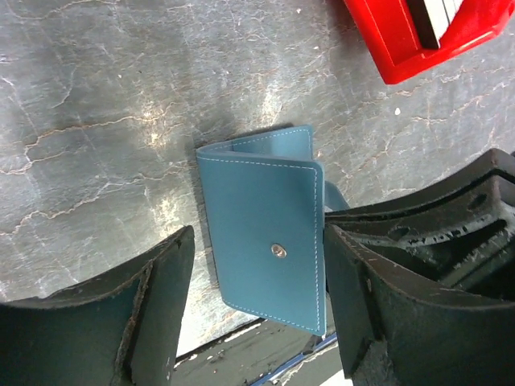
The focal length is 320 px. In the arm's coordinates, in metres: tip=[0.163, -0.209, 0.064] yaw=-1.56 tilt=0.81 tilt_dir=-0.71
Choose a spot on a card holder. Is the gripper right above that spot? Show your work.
Card holder: at (265, 189)
Where the gripper would land: (220, 213)
Offset right in the picture ≈ 0.012 m
Offset up in the picture ≈ 0.019 m
Picture right, in the arm's axes = (cos(yaw), sin(yaw)) = (cos(-1.56), sin(-1.56)) = (0.011, -1.000)
Picture up, in the arm's axes = (-sin(yaw), cos(yaw)) = (1.000, 0.011)
Move = offset right × picture right + offset up × picture up = 0.012 × (0.011, -1.000) + 0.019 × (1.000, 0.011) = (0.019, -0.012) m
New position = tip + move = (0.163, -0.209) + (0.019, -0.012) = (0.182, -0.221) m
Distance to move = √(0.019² + (-0.012)²) = 0.022 m
Lined up (within 0.02 m)? 0.022 ≥ 0.02, so no
